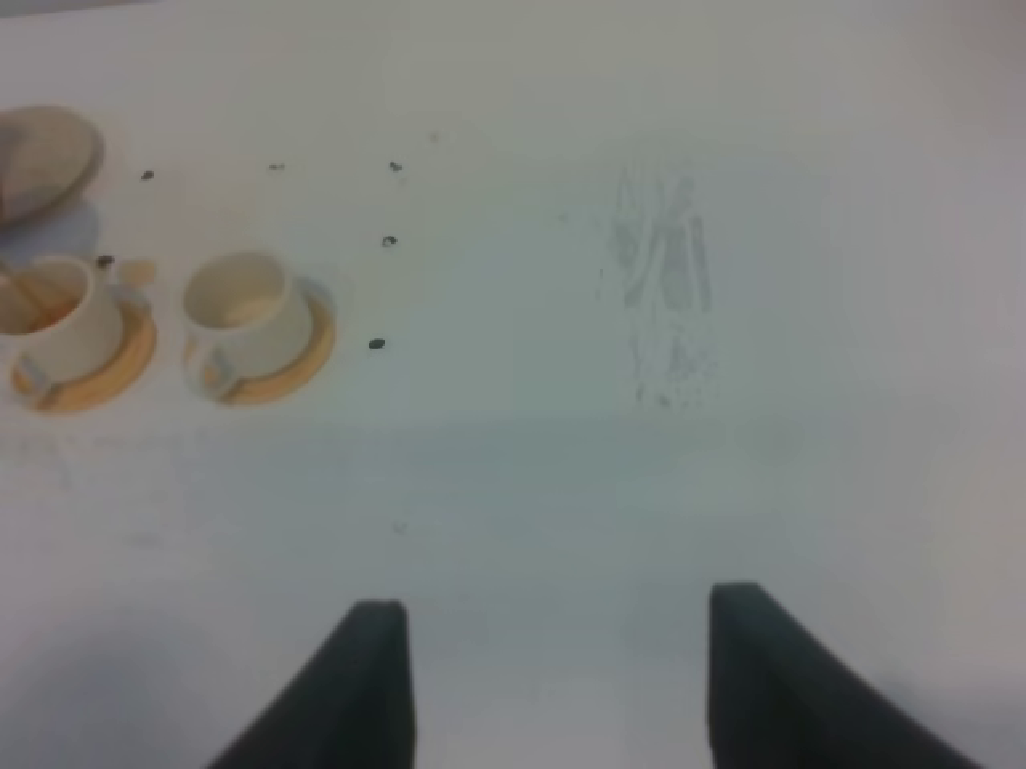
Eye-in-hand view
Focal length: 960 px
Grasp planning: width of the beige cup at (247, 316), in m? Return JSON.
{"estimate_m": 0.054}
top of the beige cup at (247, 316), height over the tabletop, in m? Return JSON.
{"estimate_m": 0.045}
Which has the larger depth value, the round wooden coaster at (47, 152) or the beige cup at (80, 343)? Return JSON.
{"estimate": "round wooden coaster"}
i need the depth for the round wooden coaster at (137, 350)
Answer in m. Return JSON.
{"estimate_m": 0.487}
